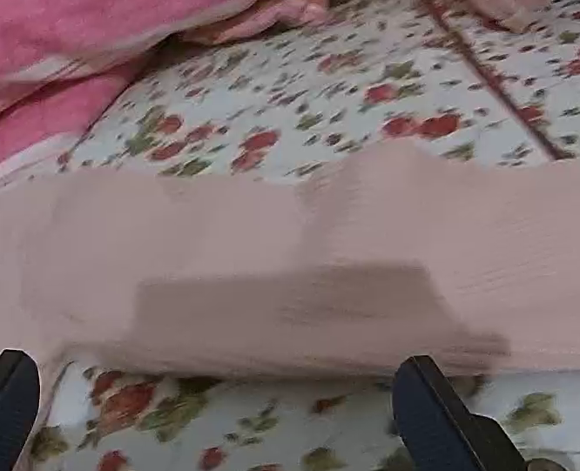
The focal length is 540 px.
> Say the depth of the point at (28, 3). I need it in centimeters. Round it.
34 centimeters
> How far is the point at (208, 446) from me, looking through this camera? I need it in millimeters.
152 millimeters
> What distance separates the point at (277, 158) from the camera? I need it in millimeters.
273 millimeters
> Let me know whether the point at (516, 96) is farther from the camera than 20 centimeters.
yes
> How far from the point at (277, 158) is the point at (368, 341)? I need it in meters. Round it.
0.13 meters
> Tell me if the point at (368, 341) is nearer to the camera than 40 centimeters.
yes
